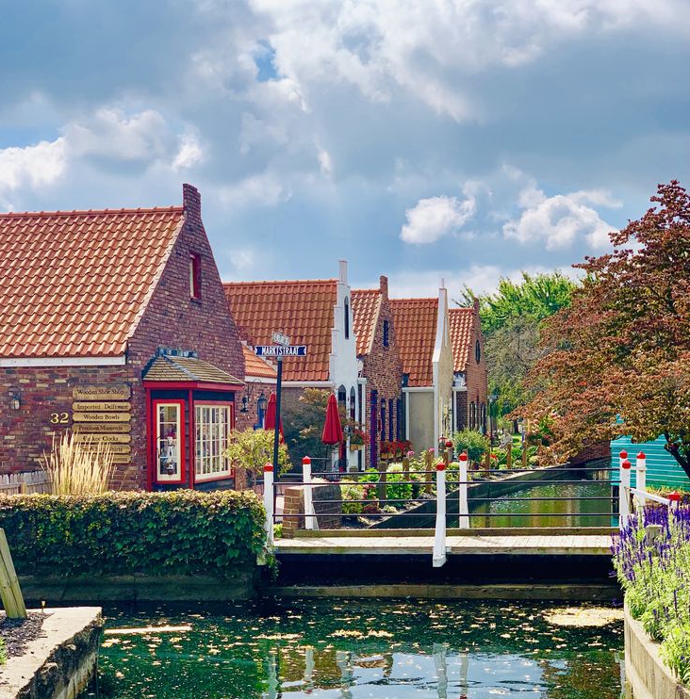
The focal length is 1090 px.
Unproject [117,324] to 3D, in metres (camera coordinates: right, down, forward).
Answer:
(-4.55, -0.50, 21.75)

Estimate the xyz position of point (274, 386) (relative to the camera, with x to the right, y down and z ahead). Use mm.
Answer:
(-1949, 1034, 30202)

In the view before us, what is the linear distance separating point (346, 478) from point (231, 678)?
15.6 metres

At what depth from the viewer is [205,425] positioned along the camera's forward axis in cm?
2298

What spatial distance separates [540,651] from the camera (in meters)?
13.2

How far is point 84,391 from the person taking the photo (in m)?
21.2

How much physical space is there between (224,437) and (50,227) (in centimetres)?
661

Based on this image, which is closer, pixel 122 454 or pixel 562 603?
pixel 562 603

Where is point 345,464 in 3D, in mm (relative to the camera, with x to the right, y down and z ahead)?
(13, 3089, 29107)

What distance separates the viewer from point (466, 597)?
54.1 feet

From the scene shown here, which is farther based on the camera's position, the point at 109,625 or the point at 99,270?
the point at 99,270

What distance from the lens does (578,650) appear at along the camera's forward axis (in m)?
13.2

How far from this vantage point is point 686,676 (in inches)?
311

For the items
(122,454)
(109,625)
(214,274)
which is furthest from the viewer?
(214,274)

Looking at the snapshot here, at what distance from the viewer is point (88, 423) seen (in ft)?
69.6

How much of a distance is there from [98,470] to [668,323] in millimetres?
10706

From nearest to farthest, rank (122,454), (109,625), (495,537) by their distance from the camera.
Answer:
(109,625), (495,537), (122,454)

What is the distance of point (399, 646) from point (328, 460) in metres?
16.3

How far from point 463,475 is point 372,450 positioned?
1856cm

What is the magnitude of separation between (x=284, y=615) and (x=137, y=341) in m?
7.78

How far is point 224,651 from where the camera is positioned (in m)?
13.3

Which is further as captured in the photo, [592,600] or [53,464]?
[53,464]

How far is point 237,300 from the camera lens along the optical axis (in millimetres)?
34189
